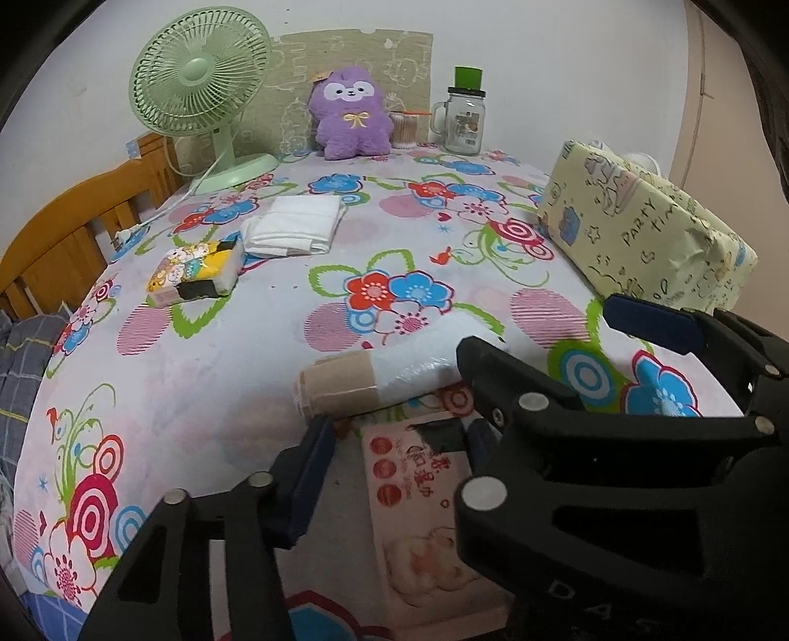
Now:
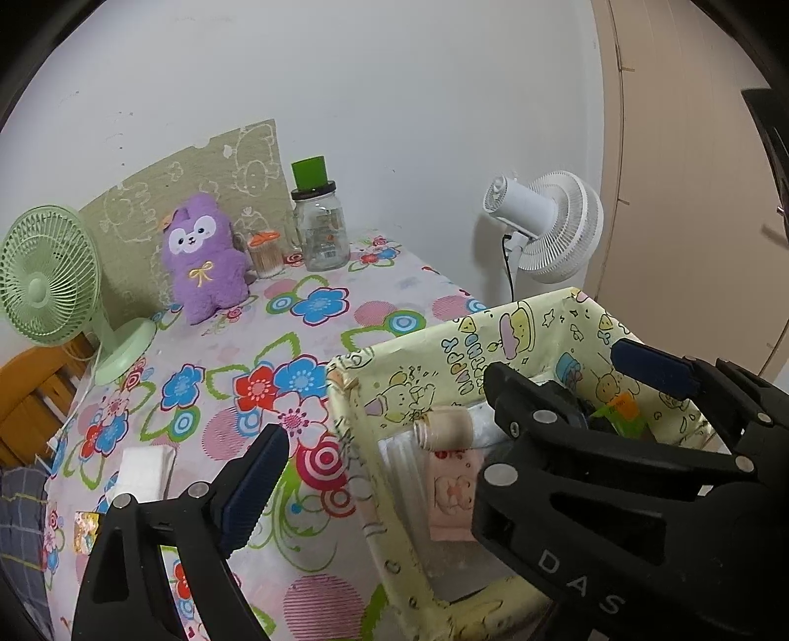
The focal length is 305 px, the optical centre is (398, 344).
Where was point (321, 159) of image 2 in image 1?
[479, 71]
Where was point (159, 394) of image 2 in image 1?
[303, 187]
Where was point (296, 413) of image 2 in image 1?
[478, 205]
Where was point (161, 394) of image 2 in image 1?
[307, 187]
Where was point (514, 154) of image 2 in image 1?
[604, 130]
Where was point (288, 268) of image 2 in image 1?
[422, 147]
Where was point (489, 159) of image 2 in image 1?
[585, 126]
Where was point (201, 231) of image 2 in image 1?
[361, 89]
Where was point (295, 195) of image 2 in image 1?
[452, 89]
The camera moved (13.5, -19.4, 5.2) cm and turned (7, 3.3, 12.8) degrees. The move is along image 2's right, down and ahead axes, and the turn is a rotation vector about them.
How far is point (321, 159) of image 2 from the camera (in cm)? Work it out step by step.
In image 1: (479, 71)
Lens distortion: too large to triangulate
Depth by eye ≈ 39.0 cm
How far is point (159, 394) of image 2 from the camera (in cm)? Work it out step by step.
In image 1: (303, 187)
Lens distortion: too large to triangulate
Depth by eye ≈ 30.6 cm
